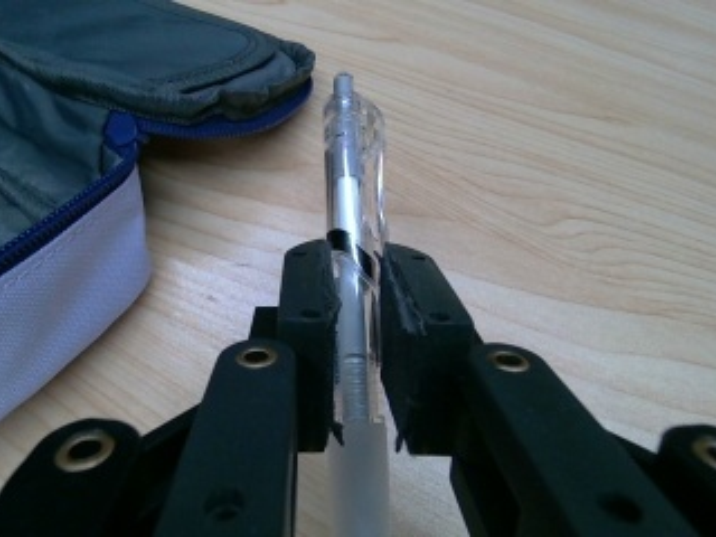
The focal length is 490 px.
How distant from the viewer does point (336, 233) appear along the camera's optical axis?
0.101m

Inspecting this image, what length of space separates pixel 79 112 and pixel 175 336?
80 mm

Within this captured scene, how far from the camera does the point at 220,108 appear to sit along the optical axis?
6.03 inches

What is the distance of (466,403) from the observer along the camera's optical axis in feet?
0.243

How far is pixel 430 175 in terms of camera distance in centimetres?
19.8

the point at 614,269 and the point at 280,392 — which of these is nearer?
the point at 280,392

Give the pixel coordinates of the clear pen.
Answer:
(356, 202)

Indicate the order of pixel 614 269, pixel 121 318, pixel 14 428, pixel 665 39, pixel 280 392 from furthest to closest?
1. pixel 665 39
2. pixel 614 269
3. pixel 121 318
4. pixel 14 428
5. pixel 280 392

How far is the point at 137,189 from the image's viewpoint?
0.142 m

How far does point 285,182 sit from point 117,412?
10.0 cm

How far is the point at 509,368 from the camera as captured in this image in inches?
2.79

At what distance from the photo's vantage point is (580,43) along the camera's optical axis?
0.260m

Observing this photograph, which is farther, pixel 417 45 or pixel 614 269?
pixel 417 45

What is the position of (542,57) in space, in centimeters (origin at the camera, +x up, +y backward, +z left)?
(10.5, -25.0, -9.1)

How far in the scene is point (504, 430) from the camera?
6.0cm

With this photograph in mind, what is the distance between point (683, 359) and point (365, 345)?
0.131 m

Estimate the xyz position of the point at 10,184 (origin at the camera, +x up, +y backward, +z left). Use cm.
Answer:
(3.0, -16.0, 12.2)

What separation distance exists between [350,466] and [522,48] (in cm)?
23.8
